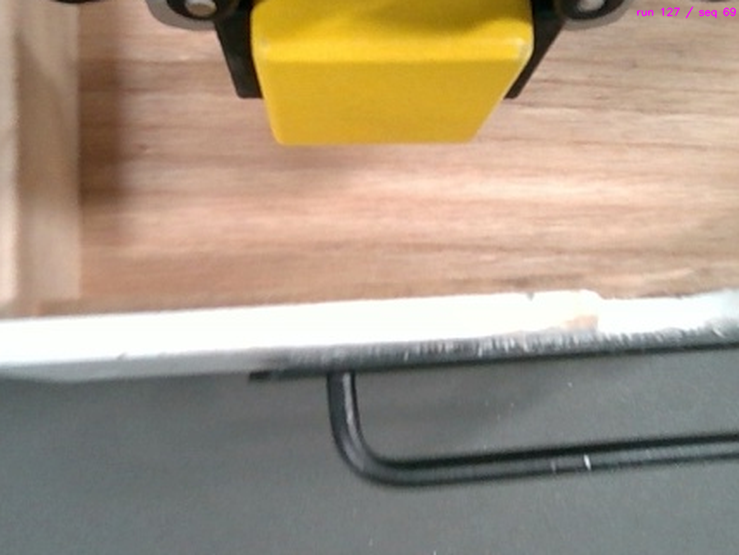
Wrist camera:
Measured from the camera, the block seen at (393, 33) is 0.115 m away.
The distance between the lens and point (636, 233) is 0.219 m.
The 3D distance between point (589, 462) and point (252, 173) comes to 0.131 m.
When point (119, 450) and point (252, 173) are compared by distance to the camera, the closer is point (252, 173).
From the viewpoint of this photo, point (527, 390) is 0.323 m away.
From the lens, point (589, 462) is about 0.172 m away.
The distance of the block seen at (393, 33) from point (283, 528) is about 0.244 m.
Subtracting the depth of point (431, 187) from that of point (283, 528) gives 0.081 m.
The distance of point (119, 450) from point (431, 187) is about 0.191 m.
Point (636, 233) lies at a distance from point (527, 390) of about 0.125 m.
